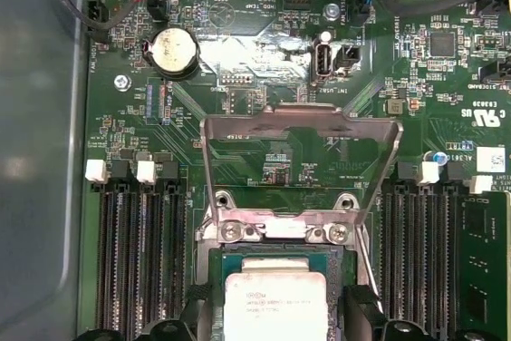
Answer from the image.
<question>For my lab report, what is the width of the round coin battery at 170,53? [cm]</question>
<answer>2.4 cm.</answer>
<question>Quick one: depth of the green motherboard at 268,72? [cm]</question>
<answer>16.5 cm.</answer>
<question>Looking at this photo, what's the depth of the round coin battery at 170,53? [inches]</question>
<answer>6.3 in.</answer>
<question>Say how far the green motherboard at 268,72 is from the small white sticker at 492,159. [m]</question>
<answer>0.111 m.</answer>
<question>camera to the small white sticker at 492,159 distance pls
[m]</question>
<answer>0.164 m.</answer>
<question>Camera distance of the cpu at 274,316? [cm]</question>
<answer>14.6 cm.</answer>
